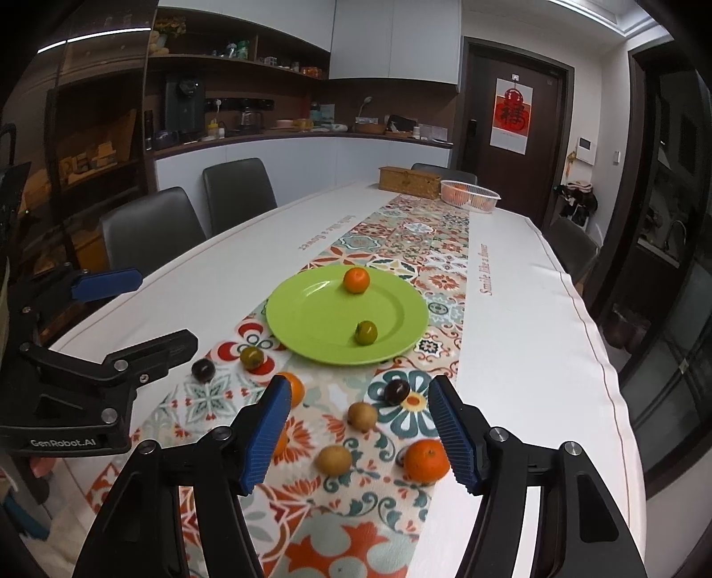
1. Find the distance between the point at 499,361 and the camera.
32.9 cm
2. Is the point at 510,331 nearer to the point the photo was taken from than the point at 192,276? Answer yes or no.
yes
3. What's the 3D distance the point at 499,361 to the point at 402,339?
13.9 cm
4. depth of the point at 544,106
149.6 cm
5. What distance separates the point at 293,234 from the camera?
63.5 cm
